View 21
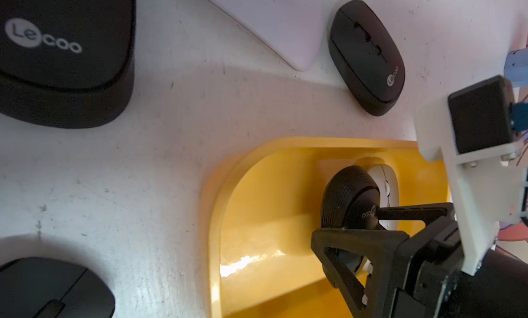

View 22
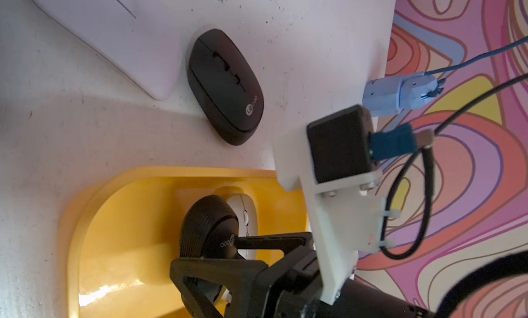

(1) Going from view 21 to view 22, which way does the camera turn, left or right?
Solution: Right
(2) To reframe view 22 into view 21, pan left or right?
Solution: Left
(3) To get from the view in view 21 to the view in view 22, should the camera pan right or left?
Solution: Right
